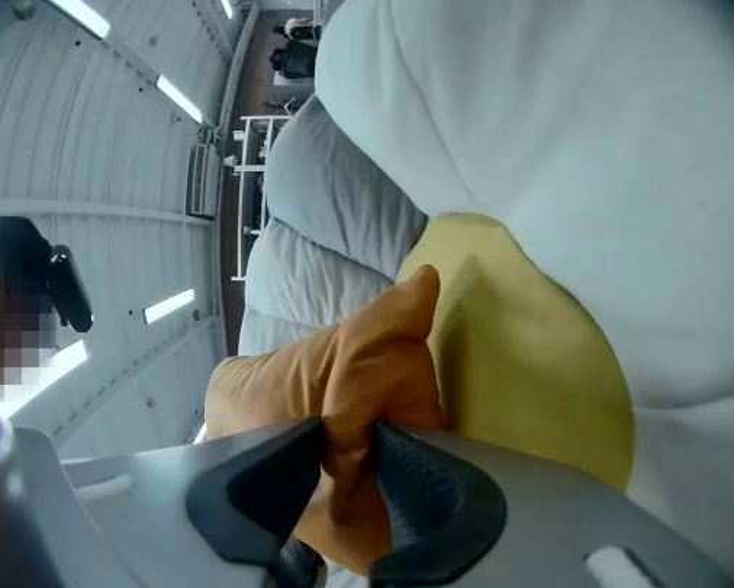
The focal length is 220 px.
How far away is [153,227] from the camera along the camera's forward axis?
2.223 meters

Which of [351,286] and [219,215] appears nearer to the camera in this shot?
[351,286]

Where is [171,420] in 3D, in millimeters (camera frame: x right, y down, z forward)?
(-3220, 2049, 2480)

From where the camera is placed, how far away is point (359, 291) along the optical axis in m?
0.360

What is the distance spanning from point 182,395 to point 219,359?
1400 millimetres

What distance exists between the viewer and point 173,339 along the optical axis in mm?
2705

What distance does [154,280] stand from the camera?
7.684ft

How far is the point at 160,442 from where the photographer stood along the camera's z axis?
6.826 feet

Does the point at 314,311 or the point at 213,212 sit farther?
the point at 213,212

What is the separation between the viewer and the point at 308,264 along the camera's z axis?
37.7cm

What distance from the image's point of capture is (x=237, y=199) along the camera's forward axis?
373.6 centimetres

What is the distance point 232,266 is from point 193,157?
7.091 feet

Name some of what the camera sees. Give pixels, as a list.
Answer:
- yellow cushion (522, 357)

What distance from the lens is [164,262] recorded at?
8.356 ft

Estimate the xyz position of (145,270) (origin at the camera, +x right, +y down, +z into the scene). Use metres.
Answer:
(-2.978, -0.388, 2.160)

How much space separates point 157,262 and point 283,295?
3.511 metres

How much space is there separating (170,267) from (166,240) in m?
0.442

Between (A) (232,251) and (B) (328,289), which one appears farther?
(A) (232,251)
